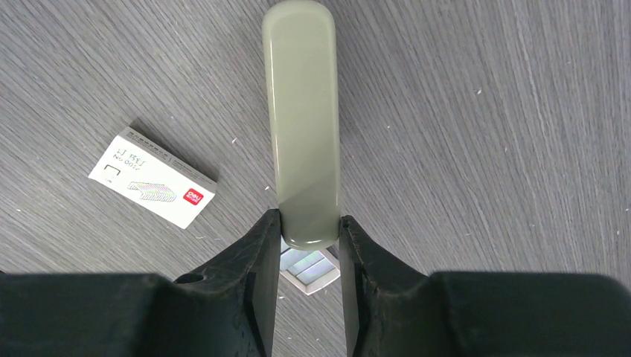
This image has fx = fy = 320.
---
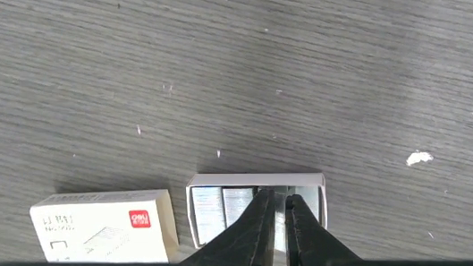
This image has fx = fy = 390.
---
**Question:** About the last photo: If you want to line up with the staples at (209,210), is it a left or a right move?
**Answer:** left

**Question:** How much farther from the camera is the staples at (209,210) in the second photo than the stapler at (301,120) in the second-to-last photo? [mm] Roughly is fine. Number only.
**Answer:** 37

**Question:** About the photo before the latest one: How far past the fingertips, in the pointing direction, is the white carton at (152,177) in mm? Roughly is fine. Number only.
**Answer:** 23

